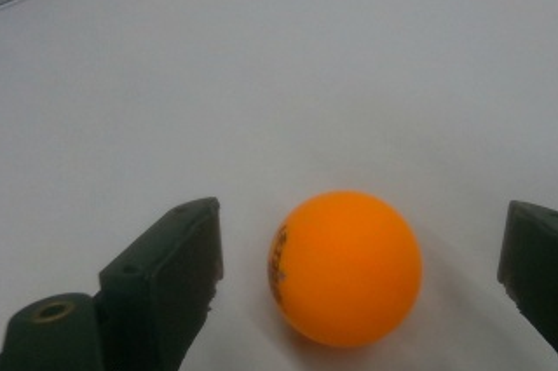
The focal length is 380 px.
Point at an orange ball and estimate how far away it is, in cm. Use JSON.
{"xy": [346, 267], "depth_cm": 8.6}
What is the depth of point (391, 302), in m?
0.088
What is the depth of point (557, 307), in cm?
7.7
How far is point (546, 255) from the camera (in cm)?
8.0
